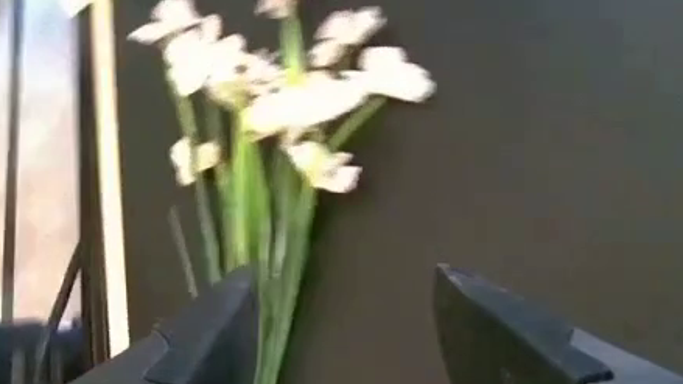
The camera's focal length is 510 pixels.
- Which one is more distant from the lens: pixel column 663, row 297 or pixel column 434, row 76?
(A) pixel column 663, row 297
(B) pixel column 434, row 76
- (B)
- Of pixel column 437, row 151 and pixel column 55, row 235, is the latter farther from the camera?
(A) Yes
(B) No
- (A)
- How much distance lies between pixel column 663, row 297 and pixel column 55, row 235, point to point?
(A) 84.5 centimetres
(B) 126.2 centimetres
(C) 188.5 centimetres
- (C)
